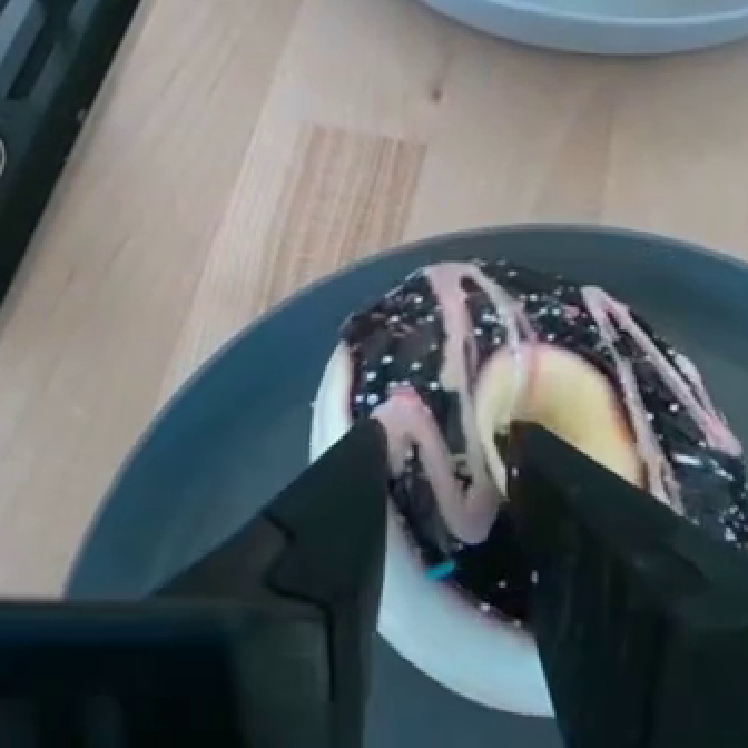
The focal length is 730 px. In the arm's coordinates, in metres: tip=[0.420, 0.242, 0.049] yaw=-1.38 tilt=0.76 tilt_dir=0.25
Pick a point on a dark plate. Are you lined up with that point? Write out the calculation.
Dark plate: at (185, 481)
Spot straight below the gripper: (453, 469)
Error right in the image ~ -0.054 m
Error up in the image ~ 0.007 m
Image right, in the arm's axes = (cos(yaw), sin(yaw)) = (cos(-1.38), sin(-1.38)) = (0.190, -0.982)
Image up, in the arm's axes = (-sin(yaw), cos(yaw)) = (0.982, 0.190)
Move = error right * image right + error up * image up = -0.054 * (0.190, -0.982) + 0.007 * (0.982, 0.190) = (-0.003, 0.054) m
Target = tip + move = (0.420, 0.242) + (-0.003, 0.054) = (0.417, 0.296) m
Distance to move = sqrt((-0.003)**2 + 0.054**2) = 0.054 m
Lined up (within 0.02 m)? 0.054 >= 0.02, so no
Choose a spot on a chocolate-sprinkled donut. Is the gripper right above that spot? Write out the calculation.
Chocolate-sprinkled donut: at (564, 339)
Spot straight below the gripper: (453, 469)
Error right in the image ~ 0.019 m
Error up in the image ~ 0.022 m
Image right, in the arm's axes = (cos(yaw), sin(yaw)) = (cos(-1.38), sin(-1.38)) = (0.190, -0.982)
Image up, in the arm's axes = (-sin(yaw), cos(yaw)) = (0.982, 0.190)
Move = error right * image right + error up * image up = 0.019 * (0.190, -0.982) + 0.022 * (0.982, 0.190) = (0.025, -0.014) m
Target = tip + move = (0.420, 0.242) + (0.025, -0.014) = (0.445, 0.228) m
Distance to move = sqrt(0.025**2 + (-0.014)**2) = 0.029 m
Lined up (within 0.02 m)? 0.029 >= 0.02, so no
